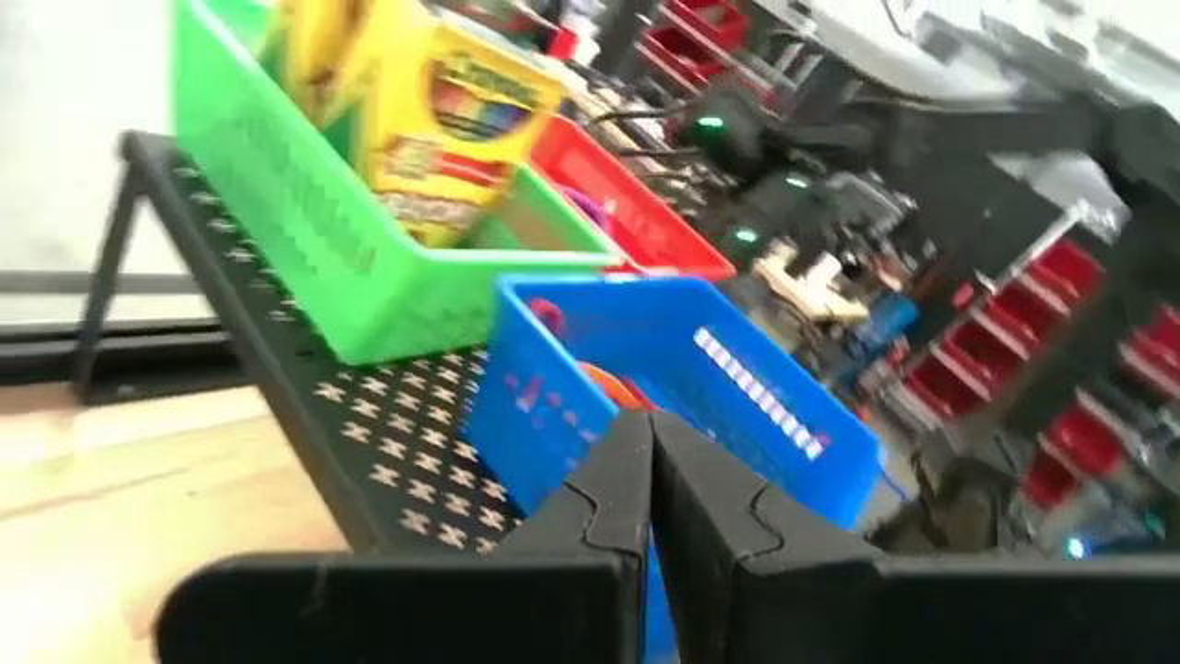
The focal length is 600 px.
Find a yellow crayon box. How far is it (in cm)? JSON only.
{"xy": [445, 100], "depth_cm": 19.3}
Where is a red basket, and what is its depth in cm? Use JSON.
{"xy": [660, 246], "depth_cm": 35.3}
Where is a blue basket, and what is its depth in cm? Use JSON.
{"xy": [657, 331], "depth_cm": 27.8}
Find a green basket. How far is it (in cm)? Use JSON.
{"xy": [395, 297], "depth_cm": 16.5}
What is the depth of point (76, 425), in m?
0.263
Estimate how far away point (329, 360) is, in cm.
18.5
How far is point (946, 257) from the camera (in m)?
3.570
